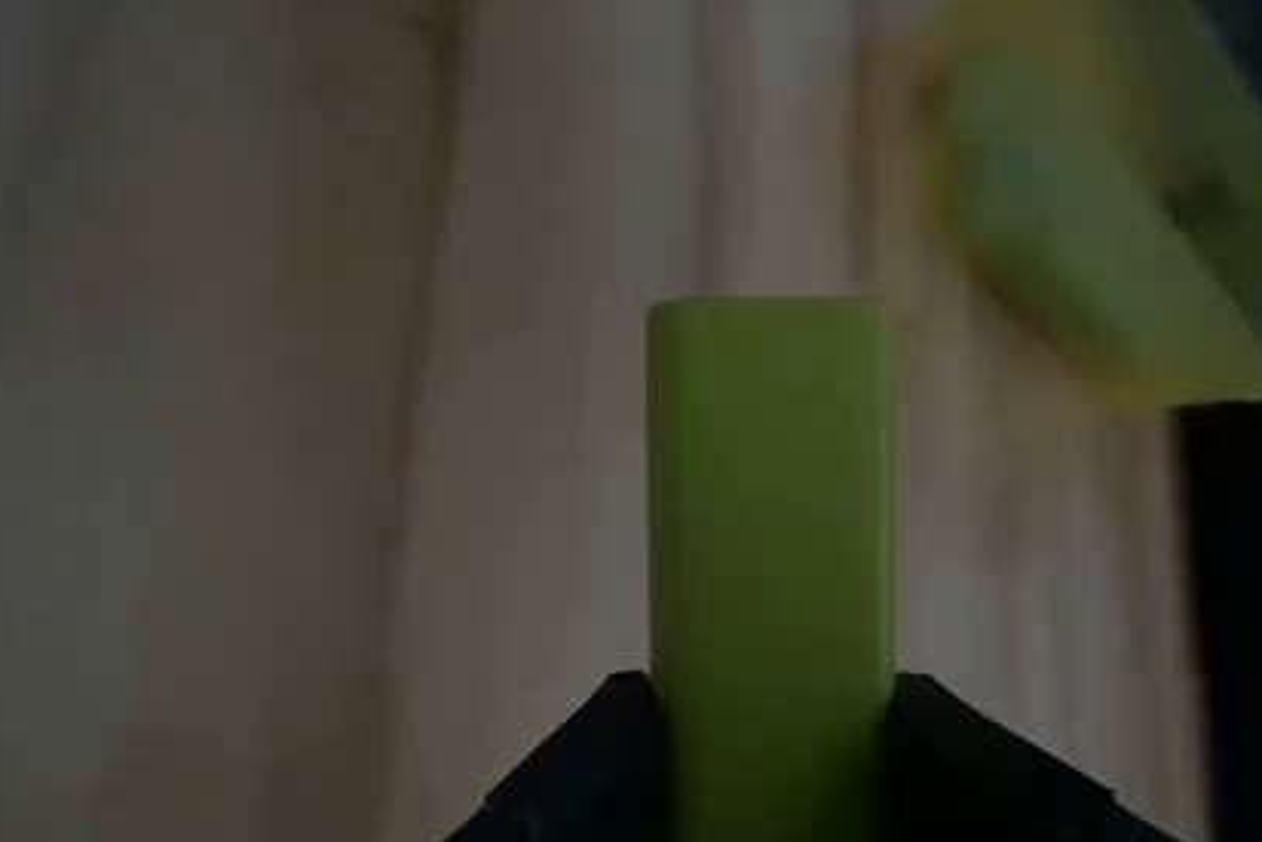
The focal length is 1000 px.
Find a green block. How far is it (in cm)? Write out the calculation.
Location: (770, 365)
Opposite edges: (653, 679), (892, 679)
Apparent span = 892 - 653 = 239 px
True span ~ 2.3 cm
Distance from the camera = focal length * true span / apparent span = 1000 * 2.3 / 239 = 9.6 cm
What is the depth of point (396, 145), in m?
0.204
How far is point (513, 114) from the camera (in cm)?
22.6
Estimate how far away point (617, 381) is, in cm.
23.5
